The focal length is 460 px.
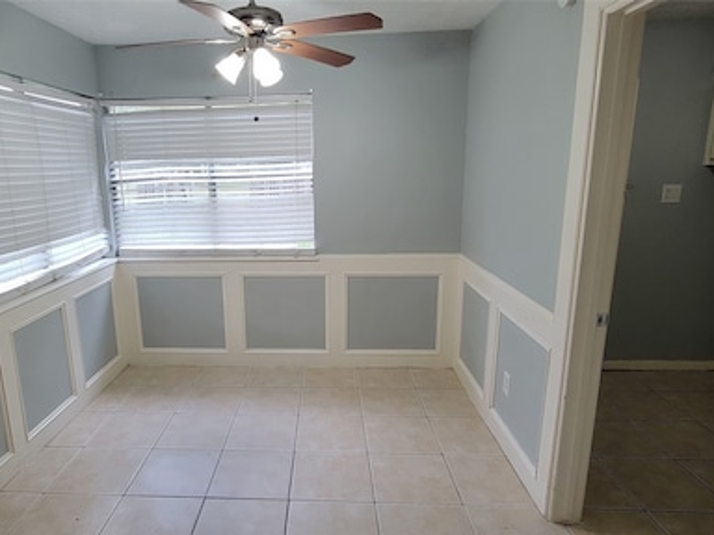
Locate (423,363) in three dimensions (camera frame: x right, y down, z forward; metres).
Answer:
(0.47, 0.72, 3.56)

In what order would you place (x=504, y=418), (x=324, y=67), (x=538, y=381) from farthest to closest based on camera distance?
(x=324, y=67) > (x=504, y=418) > (x=538, y=381)

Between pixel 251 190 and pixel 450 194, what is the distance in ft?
4.53

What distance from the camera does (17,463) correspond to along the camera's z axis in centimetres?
210

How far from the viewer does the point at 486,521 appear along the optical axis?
2.04 m

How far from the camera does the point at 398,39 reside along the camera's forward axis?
303cm

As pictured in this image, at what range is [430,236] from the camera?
3362 millimetres

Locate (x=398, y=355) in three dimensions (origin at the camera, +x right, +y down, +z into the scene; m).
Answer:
(0.29, 0.66, 3.54)

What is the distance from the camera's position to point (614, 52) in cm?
165

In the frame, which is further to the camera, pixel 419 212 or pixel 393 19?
pixel 419 212

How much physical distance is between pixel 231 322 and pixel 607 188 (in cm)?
254

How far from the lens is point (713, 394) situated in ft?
10.9

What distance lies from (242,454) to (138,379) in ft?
4.17

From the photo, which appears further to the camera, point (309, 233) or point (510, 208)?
point (309, 233)

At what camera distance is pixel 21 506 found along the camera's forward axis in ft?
6.19

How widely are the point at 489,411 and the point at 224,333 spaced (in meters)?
1.90

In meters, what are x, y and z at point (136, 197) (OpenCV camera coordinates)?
(-1.60, -0.50, 3.15)

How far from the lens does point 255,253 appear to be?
3303 millimetres

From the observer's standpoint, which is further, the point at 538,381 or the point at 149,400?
the point at 149,400

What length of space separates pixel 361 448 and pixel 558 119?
1.82 metres

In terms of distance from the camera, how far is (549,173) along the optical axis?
6.67 ft

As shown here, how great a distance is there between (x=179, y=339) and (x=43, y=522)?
167 cm

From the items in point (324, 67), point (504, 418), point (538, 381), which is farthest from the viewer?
point (324, 67)
